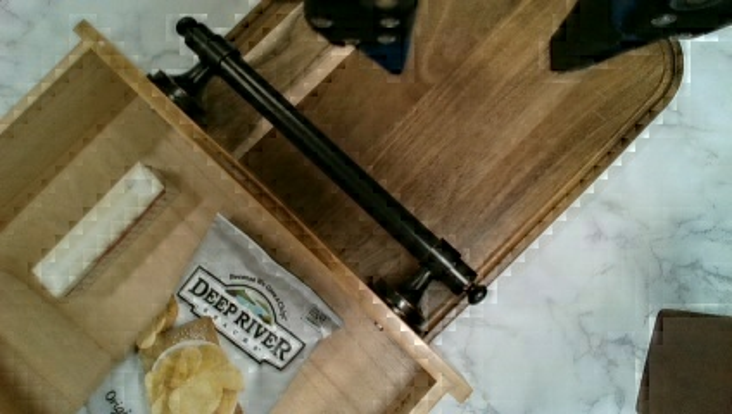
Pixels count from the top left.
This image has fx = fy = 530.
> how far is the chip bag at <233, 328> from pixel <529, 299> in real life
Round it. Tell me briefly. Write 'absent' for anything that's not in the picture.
That's roughly 24 centimeters.
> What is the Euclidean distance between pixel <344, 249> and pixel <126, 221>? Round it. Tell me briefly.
Somewhere around 17 centimeters.
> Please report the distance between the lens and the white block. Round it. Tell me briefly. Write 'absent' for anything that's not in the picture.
Around 40 centimeters.
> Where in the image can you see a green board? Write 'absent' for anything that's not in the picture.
absent
